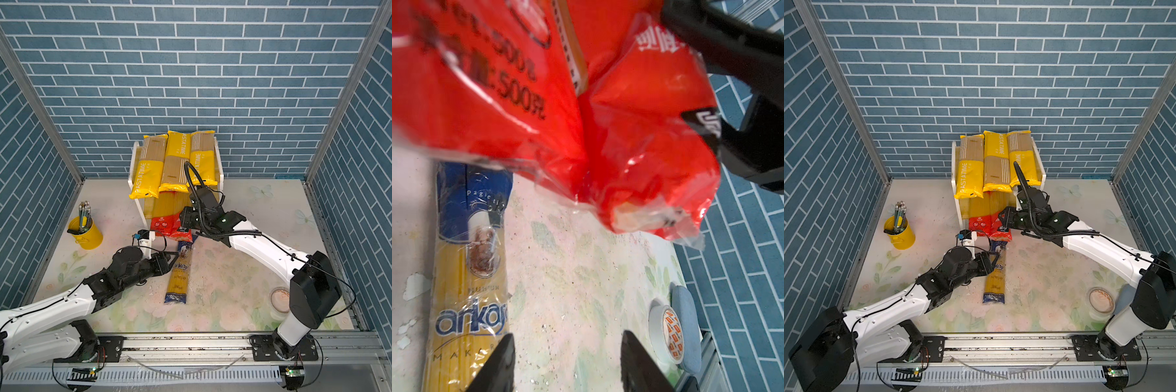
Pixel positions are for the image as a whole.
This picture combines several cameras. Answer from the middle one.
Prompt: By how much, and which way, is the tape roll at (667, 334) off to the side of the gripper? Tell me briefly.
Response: 18.5 cm to the right or so.

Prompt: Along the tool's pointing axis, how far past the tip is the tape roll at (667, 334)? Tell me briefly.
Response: I'd say 20.5 cm.

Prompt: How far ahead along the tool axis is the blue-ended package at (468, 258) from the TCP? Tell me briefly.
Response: 8.5 cm more.

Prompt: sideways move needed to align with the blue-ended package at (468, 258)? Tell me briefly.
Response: Estimate: 8.3 cm to the left.

